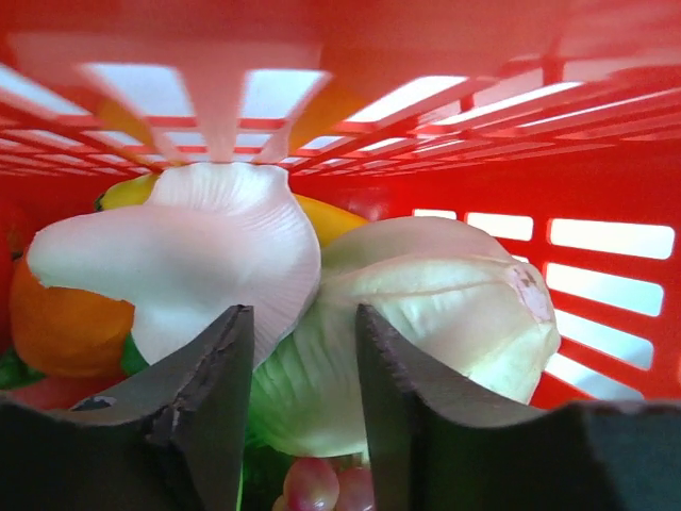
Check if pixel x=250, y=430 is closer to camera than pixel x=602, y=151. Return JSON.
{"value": false}

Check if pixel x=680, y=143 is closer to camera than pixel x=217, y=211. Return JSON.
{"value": true}

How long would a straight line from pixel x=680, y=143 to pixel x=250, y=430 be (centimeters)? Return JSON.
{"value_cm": 14.1}

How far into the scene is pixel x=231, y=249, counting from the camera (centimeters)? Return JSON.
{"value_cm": 13.3}

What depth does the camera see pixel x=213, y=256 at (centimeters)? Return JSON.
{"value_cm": 13.1}

